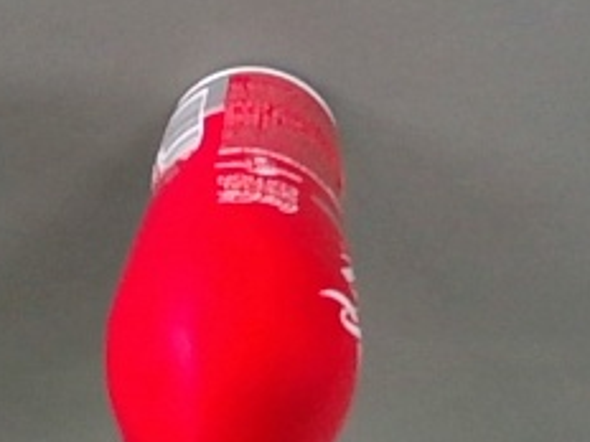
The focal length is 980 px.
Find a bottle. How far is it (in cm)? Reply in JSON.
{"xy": [230, 339], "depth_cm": 16.8}
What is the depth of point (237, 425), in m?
0.16
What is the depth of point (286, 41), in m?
0.28
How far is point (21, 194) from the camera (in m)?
0.30
